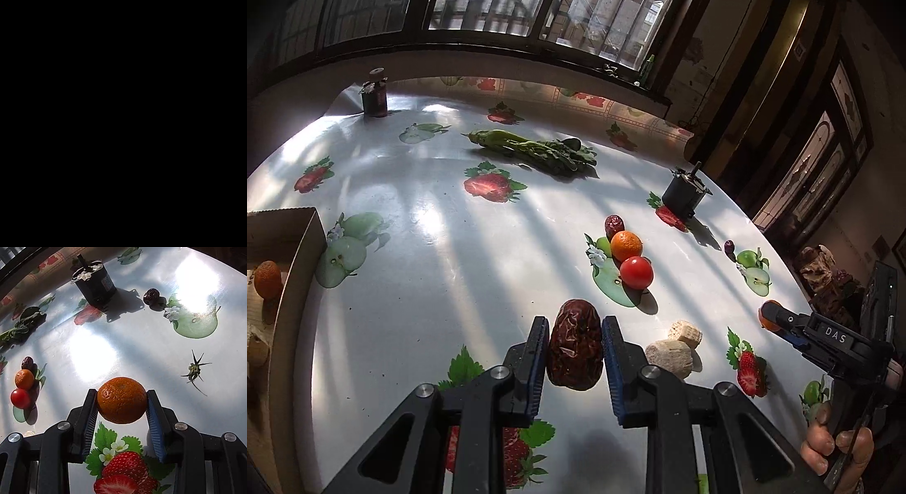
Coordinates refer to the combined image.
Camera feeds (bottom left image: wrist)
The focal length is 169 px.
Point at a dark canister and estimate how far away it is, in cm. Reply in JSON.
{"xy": [95, 285], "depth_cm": 25.5}
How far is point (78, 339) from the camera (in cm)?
24.6
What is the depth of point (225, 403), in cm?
11.3
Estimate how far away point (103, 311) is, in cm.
26.3
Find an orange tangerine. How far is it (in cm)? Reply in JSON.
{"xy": [122, 400], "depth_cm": 10.0}
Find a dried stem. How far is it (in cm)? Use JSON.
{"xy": [194, 371], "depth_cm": 14.3}
